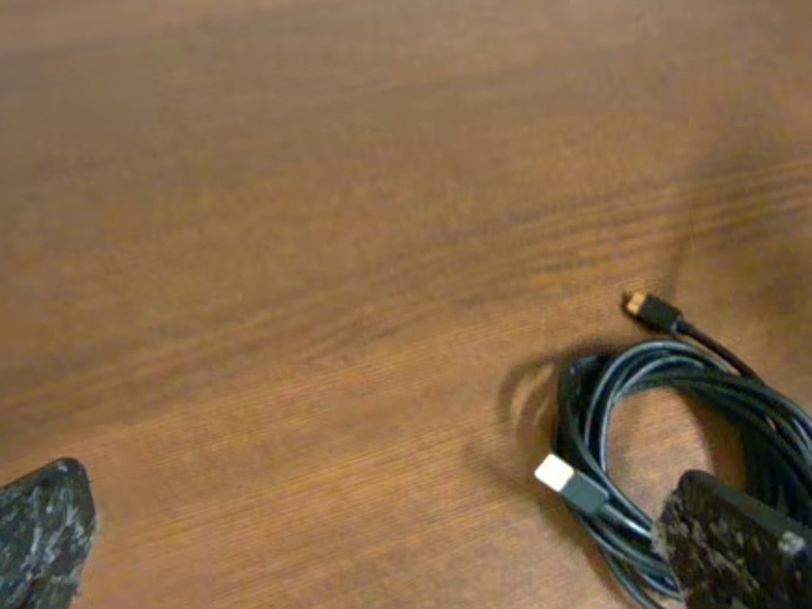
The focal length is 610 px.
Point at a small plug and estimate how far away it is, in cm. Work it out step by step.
Location: (645, 308)
Edges: (625, 298), (677, 324)
Size in pixels = √((677 - 625)² + (324 - 298)²) = 58 px
Physical size ≈ 3.0 cm
Distance from the camera = focal length · physical size / size in pixels = 610 · 3.0 / 58 = 31.6 cm
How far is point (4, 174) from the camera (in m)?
0.352
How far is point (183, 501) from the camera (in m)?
0.273
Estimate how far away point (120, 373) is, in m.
0.300
